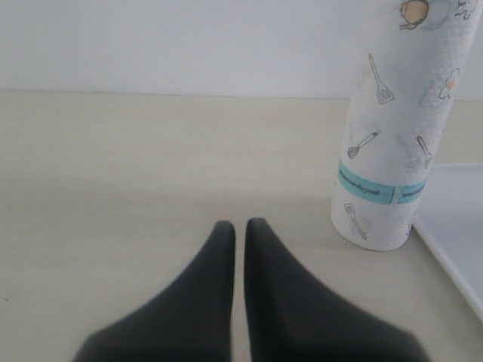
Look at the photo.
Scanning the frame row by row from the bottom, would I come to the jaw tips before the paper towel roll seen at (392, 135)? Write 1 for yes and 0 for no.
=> 1
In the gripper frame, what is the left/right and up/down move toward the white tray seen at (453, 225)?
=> right 21.8 centimetres and down 12.3 centimetres
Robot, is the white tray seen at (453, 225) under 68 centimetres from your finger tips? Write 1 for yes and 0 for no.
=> 1
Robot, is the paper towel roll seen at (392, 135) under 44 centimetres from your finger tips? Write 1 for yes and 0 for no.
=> 1
